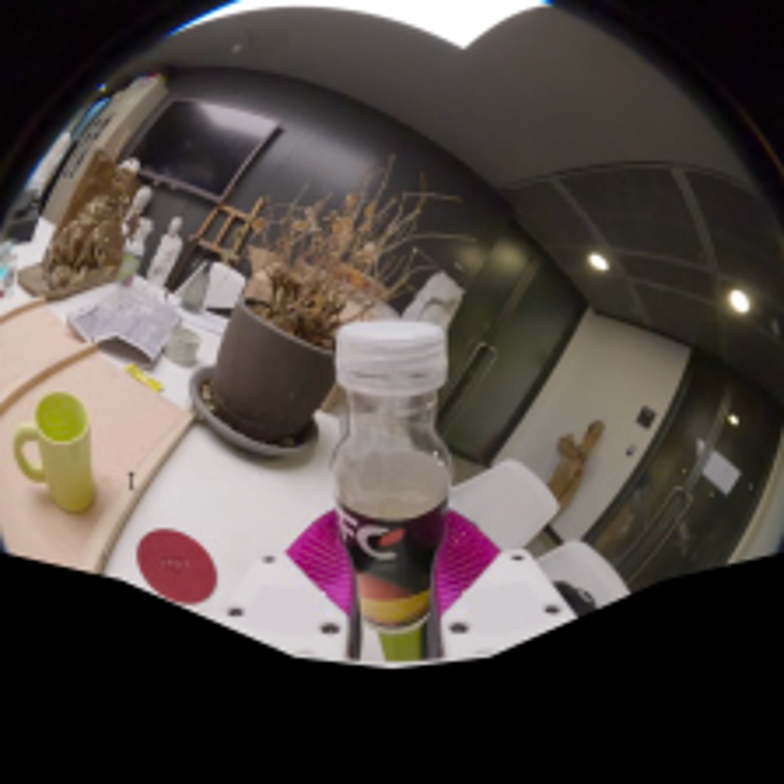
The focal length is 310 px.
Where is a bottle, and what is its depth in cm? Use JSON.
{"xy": [390, 467], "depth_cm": 9.5}
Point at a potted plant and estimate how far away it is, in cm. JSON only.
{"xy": [316, 271], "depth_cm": 49.1}
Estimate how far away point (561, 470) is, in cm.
275.9
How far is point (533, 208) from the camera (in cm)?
236.1
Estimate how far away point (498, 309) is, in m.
3.147
